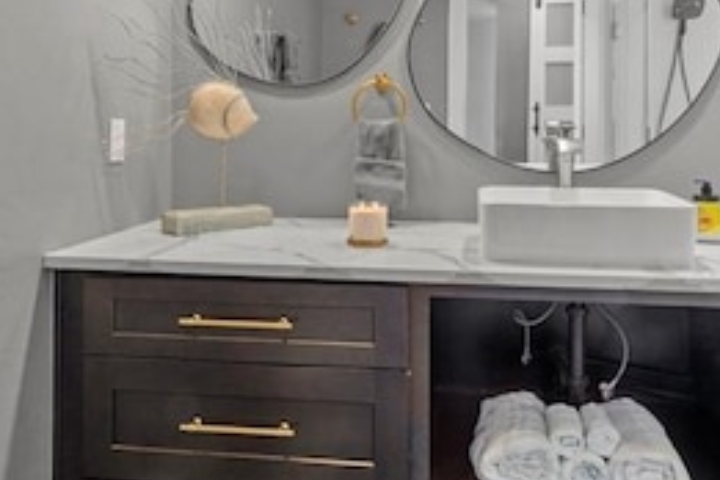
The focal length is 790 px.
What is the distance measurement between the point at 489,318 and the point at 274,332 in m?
0.76

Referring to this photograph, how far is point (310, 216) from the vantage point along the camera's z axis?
8.07ft

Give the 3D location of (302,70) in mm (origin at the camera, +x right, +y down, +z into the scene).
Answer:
(-174, -528, 2374)

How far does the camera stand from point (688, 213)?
1596 mm

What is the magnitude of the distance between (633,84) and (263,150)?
3.70ft

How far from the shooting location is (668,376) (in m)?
2.17

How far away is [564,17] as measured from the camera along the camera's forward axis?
220 cm

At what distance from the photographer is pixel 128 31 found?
215cm

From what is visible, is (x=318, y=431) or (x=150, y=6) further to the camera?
(x=150, y=6)

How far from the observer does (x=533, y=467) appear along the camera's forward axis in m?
1.70

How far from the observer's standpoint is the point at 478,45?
7.45 ft

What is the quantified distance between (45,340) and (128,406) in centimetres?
24

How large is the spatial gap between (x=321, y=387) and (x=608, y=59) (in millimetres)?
1247

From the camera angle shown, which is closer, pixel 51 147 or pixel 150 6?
pixel 51 147

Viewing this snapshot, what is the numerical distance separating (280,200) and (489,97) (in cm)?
72

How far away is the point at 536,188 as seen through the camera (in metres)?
2.21

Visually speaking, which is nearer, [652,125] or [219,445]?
[219,445]

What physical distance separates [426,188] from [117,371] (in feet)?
3.33

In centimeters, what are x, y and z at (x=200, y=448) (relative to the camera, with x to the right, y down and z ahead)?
(-35, 45, 182)

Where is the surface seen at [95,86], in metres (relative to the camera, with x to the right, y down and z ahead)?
(-0.67, -0.40, 1.99)

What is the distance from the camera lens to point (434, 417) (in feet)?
6.90
